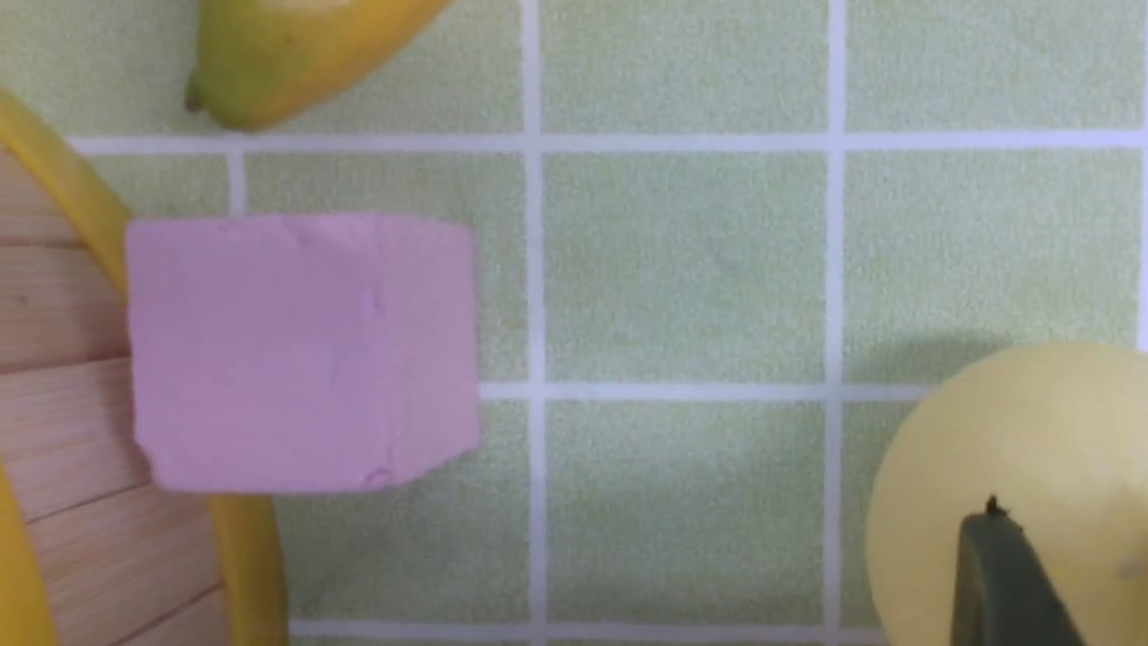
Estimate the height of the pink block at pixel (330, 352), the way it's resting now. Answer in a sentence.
It stands 3.6 cm high.
